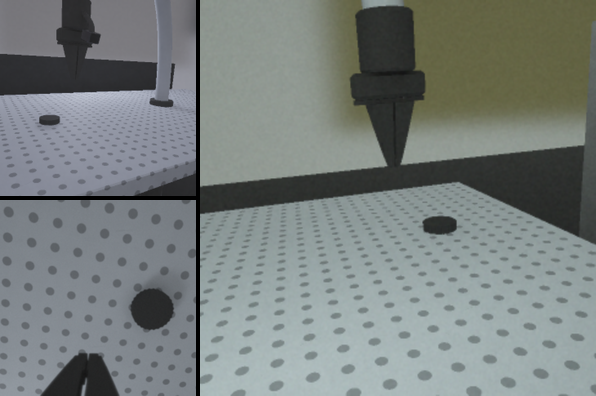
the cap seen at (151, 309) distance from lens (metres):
0.19
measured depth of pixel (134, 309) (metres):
0.19
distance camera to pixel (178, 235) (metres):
0.18
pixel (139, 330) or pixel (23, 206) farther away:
pixel (139, 330)
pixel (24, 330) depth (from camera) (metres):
0.22
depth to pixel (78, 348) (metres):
0.23
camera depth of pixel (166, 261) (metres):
0.19
